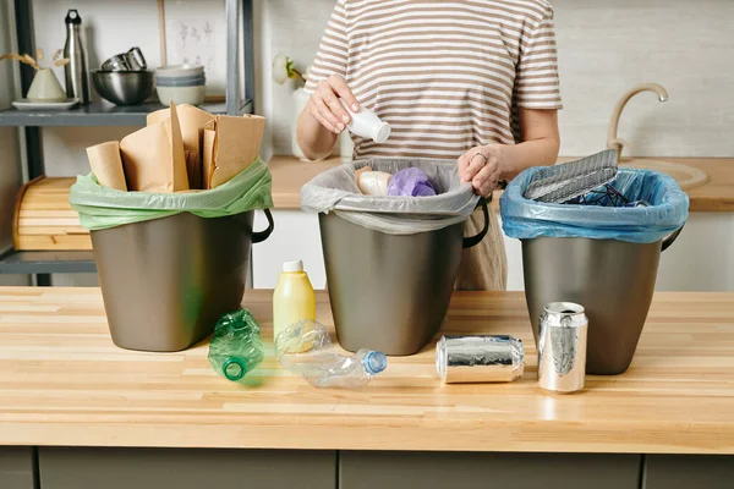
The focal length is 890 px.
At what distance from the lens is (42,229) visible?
8.80ft

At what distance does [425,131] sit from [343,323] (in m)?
0.50

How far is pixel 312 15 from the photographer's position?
2.86 meters

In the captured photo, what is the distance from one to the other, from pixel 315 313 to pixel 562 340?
37cm

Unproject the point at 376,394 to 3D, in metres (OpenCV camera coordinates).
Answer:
(0.01, 0.19, 1.14)

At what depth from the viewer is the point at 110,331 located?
4.30ft

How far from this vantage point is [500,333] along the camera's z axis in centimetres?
135

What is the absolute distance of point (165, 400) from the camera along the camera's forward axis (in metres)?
1.12

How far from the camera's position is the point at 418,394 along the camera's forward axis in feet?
3.74

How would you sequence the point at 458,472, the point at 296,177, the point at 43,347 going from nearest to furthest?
the point at 458,472 < the point at 43,347 < the point at 296,177

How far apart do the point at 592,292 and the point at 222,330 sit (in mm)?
525

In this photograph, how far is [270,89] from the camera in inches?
115

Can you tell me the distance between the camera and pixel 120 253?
123 centimetres

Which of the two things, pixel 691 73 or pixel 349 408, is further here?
pixel 691 73

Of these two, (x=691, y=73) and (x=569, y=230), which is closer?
(x=569, y=230)

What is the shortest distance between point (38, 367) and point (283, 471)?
384mm

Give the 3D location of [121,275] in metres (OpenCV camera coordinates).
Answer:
(-0.34, 0.04, 1.24)

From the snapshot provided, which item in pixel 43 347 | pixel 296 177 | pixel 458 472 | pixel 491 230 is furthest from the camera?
pixel 296 177

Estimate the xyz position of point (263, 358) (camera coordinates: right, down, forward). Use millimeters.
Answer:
(-145, 160, 1248)

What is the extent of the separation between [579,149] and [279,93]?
3.28ft

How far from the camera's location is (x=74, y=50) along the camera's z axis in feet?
8.99

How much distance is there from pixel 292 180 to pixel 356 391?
4.90 ft
